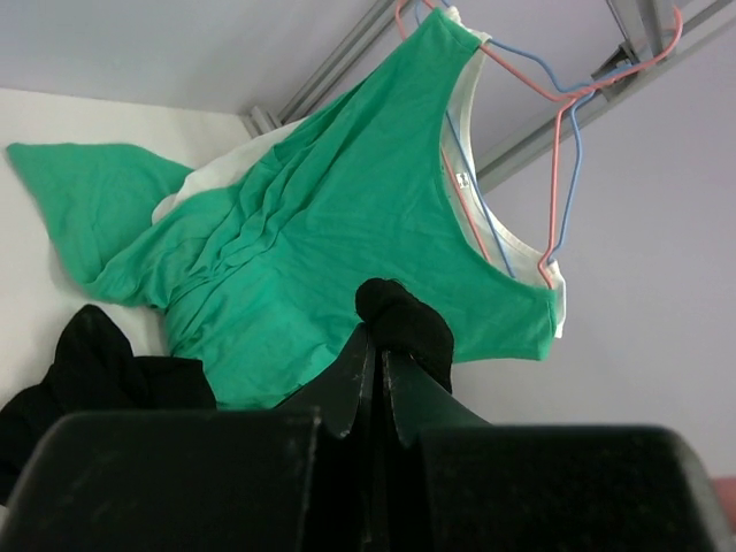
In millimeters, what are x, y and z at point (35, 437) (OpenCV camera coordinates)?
(-260, 123, 341)

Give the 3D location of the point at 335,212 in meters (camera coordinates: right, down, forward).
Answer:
(-0.046, -0.076, 0.532)

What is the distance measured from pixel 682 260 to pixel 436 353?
532 mm

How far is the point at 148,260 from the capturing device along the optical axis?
1.535 feet

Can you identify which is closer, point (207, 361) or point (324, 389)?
point (324, 389)

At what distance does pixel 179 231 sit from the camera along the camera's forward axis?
498 mm

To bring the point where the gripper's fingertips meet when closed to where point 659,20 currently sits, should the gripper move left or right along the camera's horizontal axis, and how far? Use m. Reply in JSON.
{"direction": "right", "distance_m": 0.203}

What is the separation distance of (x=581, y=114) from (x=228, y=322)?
44.5 centimetres

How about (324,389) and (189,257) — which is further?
(189,257)

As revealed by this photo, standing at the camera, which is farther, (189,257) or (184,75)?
(184,75)

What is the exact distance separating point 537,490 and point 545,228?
0.620 metres

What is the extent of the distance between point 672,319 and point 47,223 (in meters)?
0.704

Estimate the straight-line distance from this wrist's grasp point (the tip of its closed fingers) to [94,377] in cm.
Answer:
32.1

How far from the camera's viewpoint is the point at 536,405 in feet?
2.158

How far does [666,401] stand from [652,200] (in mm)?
253

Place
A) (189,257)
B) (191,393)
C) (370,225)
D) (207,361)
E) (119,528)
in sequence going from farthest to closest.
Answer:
(370,225), (189,257), (207,361), (191,393), (119,528)

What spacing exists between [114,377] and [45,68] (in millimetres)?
364

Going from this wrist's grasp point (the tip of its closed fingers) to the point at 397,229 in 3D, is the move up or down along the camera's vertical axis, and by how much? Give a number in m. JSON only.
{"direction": "up", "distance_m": 0.072}

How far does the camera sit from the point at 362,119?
1.697 ft

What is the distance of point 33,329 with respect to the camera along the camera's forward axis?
40.1cm

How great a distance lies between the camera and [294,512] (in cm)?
3.3

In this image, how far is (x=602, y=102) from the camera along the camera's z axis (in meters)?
0.473

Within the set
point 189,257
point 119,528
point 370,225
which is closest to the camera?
point 119,528

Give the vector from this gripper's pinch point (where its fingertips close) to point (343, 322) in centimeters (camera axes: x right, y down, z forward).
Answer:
(-3.6, 3.2, 35.8)

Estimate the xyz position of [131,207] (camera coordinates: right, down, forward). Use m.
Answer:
(-0.279, -0.080, 0.513)

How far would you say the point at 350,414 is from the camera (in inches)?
2.98

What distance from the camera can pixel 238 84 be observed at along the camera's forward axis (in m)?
0.676
